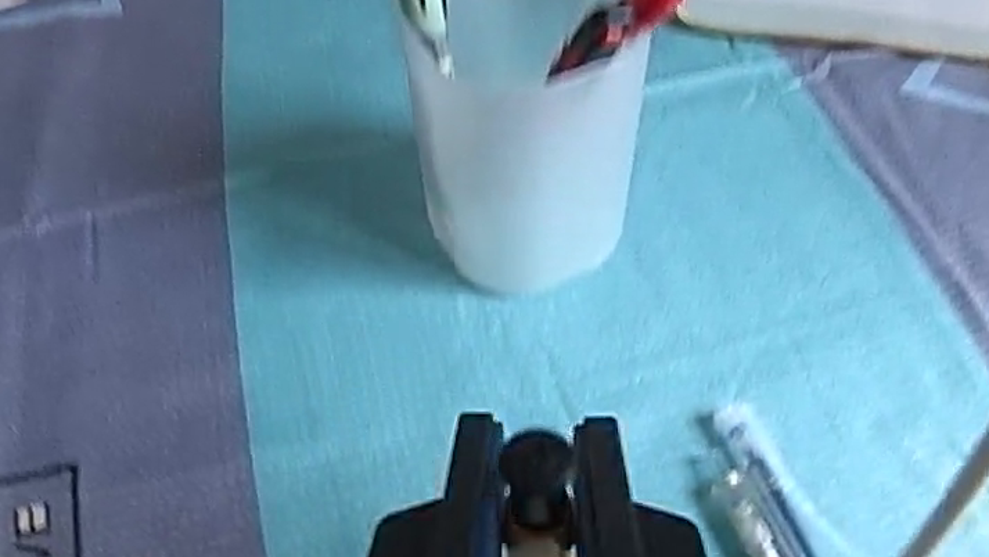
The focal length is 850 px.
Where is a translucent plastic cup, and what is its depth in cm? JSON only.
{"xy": [524, 158], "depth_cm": 24.7}
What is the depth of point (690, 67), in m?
0.38
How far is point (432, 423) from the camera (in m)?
0.26
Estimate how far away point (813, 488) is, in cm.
24.9
